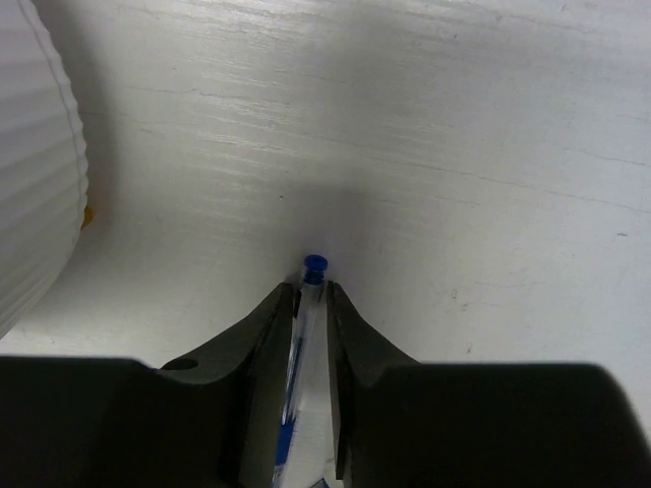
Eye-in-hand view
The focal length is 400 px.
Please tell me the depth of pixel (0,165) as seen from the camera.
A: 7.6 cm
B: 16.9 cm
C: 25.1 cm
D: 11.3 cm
A: 7.6 cm
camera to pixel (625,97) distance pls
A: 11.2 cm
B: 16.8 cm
A: 11.2 cm
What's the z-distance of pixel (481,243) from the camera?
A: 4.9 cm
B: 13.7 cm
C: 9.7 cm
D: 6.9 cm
B: 13.7 cm
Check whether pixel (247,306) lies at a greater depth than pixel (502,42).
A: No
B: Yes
B: Yes
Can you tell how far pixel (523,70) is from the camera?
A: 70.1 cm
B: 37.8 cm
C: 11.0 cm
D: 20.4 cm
C: 11.0 cm
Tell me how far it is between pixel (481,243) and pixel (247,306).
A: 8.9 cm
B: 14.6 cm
A: 8.9 cm
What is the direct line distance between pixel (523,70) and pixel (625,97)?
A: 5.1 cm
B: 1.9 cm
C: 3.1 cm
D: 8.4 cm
C: 3.1 cm
